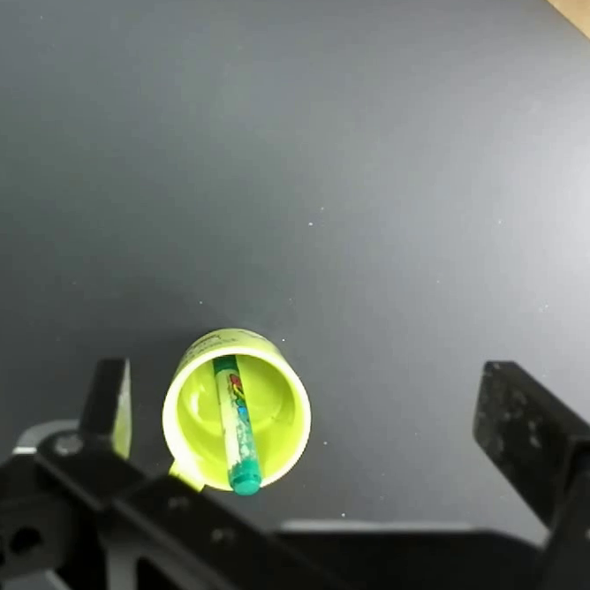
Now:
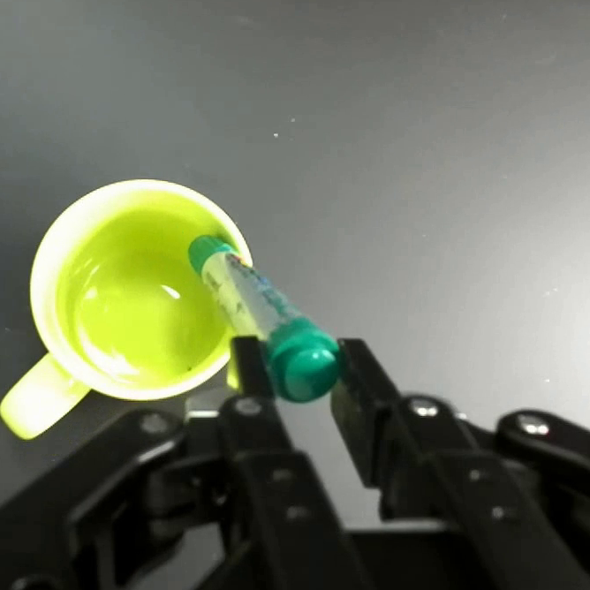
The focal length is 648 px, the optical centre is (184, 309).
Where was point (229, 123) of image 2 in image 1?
[270, 227]
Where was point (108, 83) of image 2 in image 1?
[172, 212]
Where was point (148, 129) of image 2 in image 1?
[209, 243]
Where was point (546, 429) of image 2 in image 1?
on the gripper
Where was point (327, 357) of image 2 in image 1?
moved
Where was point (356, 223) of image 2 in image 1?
[379, 288]
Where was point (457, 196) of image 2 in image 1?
[457, 253]
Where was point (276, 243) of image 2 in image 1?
[319, 314]
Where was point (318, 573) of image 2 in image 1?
on the gripper
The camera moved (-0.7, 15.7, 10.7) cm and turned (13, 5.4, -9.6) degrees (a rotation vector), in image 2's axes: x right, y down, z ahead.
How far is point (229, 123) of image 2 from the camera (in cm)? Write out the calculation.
Same point in image 1: (270, 227)
Lens distortion: small
Corrected for the turn = (270, 227) rotated by (-13, -5.4, 9.6) degrees = (208, 384)
Shift in y = 384 - 123 = 261 px
Pixels from centre = 384 - 309 = 75 px
Depth = (focal length · move down - pixels from centre · move ahead) / shift = (648 · 15.7 - 75 · 10.7) / 261 = (10173.6 - 802.5) / 261 = 9371.1 / 261 = 35.9 cm
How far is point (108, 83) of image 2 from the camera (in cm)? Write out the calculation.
Same point in image 1: (172, 212)
Lens distortion: small
Corrected for the turn = (172, 212) rotated by (-13, -5.4, 9.6) degrees = (115, 353)
Shift in y = 353 - 83 = 270 px
Pixels from centre = 353 - 309 = 44 px
Depth = (focal length · move down - pixels from centre · move ahead) / shift = (648 · 15.7 - 44 · 10.7) / 270 = (10173.6 - 470.8) / 270 = 9702.8 / 270 = 35.9 cm
